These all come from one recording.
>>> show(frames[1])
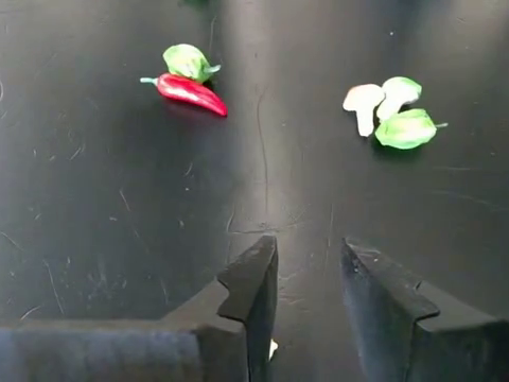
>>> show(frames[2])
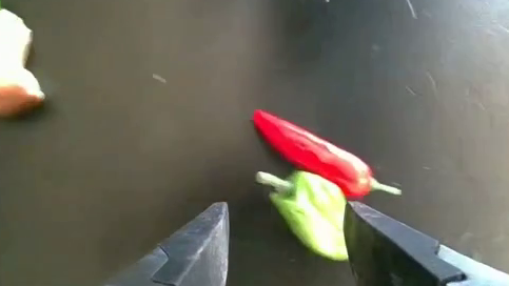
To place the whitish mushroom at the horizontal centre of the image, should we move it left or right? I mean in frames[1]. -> Left
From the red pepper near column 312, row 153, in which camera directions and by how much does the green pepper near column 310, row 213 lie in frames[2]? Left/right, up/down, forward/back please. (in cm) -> Left by 0.2 centimetres, down by 2.3 centimetres, back by 0.8 centimetres
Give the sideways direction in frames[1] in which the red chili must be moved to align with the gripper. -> Right
